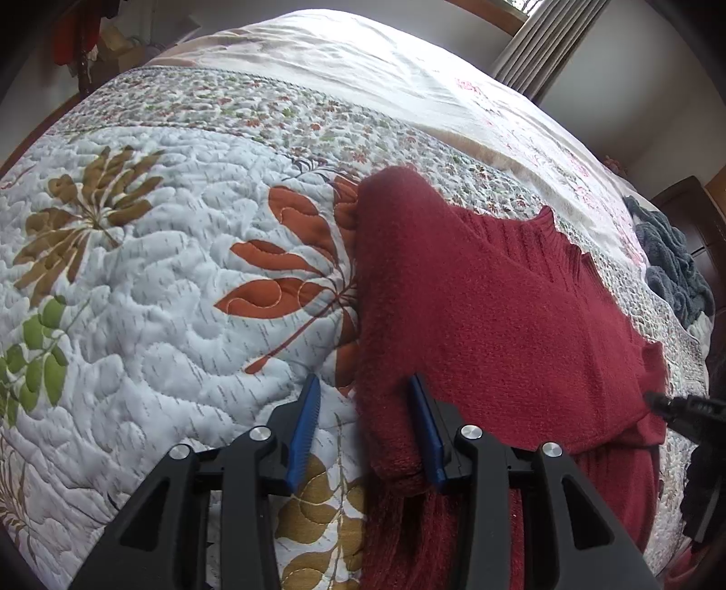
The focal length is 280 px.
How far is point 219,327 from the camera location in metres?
0.10

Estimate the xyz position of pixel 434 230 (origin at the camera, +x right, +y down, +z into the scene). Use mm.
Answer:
(39, -44, 146)

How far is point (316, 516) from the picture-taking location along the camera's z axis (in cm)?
8.2

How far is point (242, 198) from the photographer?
0.14 meters

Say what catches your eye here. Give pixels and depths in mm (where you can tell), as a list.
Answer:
- quilted bed (150, 290): 93 mm
- red sweater (490, 309): 152 mm
- grey blanket (671, 268)

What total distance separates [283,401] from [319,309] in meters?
0.05

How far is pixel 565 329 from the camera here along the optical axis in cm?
17.5

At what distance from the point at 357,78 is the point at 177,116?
0.31 meters

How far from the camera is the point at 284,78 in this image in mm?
255

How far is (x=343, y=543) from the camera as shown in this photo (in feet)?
0.26

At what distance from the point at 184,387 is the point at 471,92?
794mm

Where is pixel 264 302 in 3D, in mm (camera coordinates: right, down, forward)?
(-43, -3, 118)

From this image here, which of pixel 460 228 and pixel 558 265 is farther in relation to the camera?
pixel 558 265

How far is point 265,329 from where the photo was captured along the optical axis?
113 millimetres

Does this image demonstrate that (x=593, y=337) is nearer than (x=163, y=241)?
No

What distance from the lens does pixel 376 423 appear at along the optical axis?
99mm

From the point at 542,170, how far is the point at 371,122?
1.241 ft

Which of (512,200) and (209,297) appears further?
(512,200)
